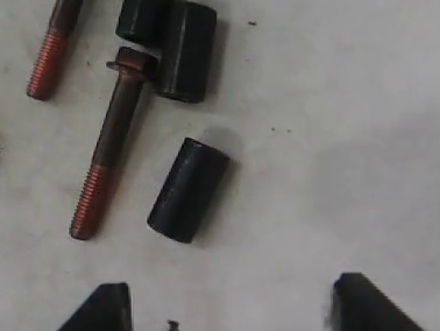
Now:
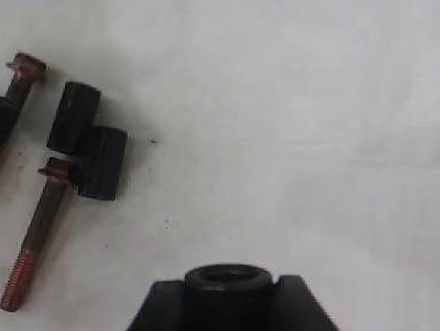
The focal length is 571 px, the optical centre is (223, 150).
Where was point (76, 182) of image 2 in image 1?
[153, 77]
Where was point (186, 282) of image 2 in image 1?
on the gripper
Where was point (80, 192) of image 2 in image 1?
[160, 91]
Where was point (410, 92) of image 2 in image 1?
out of view
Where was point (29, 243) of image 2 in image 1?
[100, 155]
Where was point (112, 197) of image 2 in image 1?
[201, 97]
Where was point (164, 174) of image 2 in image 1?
[268, 65]
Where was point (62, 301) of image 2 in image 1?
[142, 228]
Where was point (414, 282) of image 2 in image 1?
out of view
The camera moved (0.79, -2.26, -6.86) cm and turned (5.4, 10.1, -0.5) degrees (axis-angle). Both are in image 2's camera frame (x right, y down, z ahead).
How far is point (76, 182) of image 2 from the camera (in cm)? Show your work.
Same point in image 1: (153, 77)
Lens distortion: small
With the camera's turn undone = (153, 77) rotated by (-5.4, -10.1, 0.5) degrees = (49, 129)
Disparity in y = 129 - 182 = -53 px
Pixels from centre = 129 - 150 = -21 px
Depth = (focal length · move down - pixels from centre · move ahead) / disparity = (571 · (-2.26) - (-21) · (-6.86)) / (-53) = (-1290.46 - 144.06) / (-53) = -1434.52 / (-53) = 27.1 cm
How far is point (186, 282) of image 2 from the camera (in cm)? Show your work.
Same point in image 1: it moves with the camera, so can't triangulate
Depth by eye ≈ 10.9 cm
